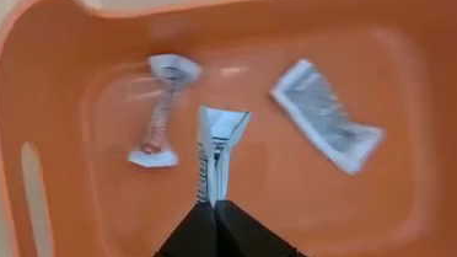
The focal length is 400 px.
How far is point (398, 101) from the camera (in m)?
0.20
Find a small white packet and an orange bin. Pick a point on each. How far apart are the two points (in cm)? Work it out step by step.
Small white packet: pixel (347, 140), depth ≈ 20.3 cm
Orange bin: pixel (436, 226), depth ≈ 20.0 cm
Gap across the image ≈ 6.2 cm
Depth gap = 20.3 - 20.0 = 0.3 cm
Distance = √(gap across the image² + depth gap²) = √(6.2² + 0.3²) = 6.2 cm
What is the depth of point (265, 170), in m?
0.20
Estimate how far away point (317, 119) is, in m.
0.20
